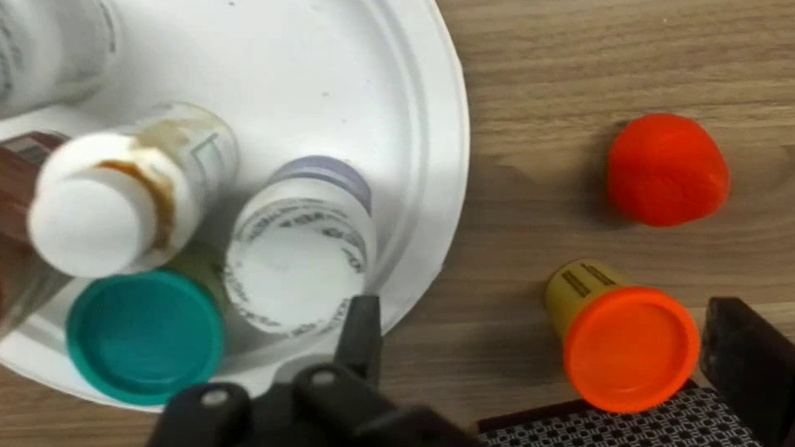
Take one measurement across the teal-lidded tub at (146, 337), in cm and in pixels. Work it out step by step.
Actual span ≈ 5.1 cm
Opposite edges: (67, 352), (223, 327)
Span in pixels = √((223 - 67)² + (352 - 327)²) = 158 px
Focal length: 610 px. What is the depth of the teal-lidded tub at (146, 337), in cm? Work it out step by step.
Depth = focal length × actual span / span in pixels = 610 × 5.1 / 158 = 19.7 cm
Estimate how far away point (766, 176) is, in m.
0.272
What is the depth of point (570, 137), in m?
0.257
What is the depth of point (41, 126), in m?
0.231
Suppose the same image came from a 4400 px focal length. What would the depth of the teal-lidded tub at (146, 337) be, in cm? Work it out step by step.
Depth = focal length × actual span / span in pixels = 4400 × 5.1 / 158 = 142.0 cm
